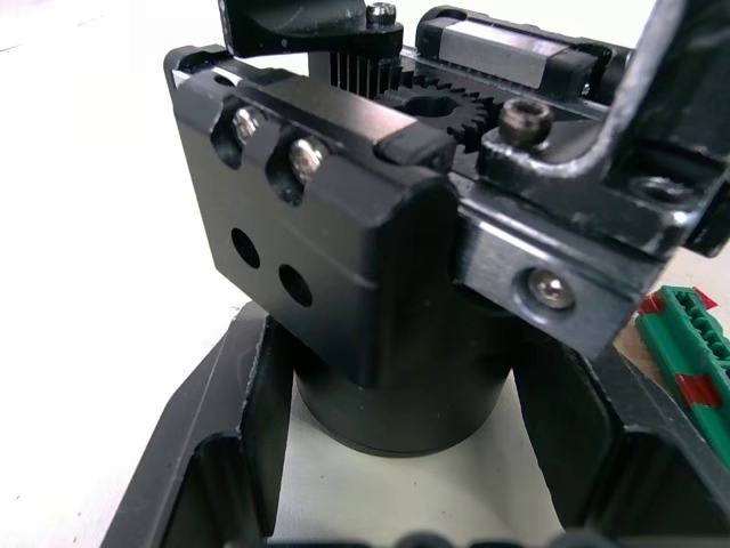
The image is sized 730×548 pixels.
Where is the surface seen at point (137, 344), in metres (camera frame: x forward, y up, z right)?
(0.104, -0.017, -0.053)

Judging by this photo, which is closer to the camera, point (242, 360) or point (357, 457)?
point (242, 360)

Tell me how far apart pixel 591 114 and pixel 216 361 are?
0.210ft

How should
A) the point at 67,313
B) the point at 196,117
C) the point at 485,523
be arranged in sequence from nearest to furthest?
the point at 196,117
the point at 485,523
the point at 67,313

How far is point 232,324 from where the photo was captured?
0.074m

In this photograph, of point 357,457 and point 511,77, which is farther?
point 357,457

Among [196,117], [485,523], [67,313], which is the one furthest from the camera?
[67,313]

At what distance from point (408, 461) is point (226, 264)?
2.10 inches

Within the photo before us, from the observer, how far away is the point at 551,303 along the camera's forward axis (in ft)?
0.169

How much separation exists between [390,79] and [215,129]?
2.9 centimetres

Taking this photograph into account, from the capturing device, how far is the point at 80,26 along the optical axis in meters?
0.257

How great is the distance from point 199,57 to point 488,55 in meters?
0.043

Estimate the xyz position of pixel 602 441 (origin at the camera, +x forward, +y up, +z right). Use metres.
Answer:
(0.060, -0.023, 0.032)

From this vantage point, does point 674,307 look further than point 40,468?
Yes

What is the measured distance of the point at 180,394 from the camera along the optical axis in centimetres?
6.3

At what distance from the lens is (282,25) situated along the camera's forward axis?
68 millimetres

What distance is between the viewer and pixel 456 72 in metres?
0.071

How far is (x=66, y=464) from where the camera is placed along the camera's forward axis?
0.278 feet

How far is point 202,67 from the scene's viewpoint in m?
0.065

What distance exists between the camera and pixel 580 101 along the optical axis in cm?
6.5

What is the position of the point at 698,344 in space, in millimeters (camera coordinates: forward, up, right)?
(101, -16, 75)

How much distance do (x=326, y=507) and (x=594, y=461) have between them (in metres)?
0.048
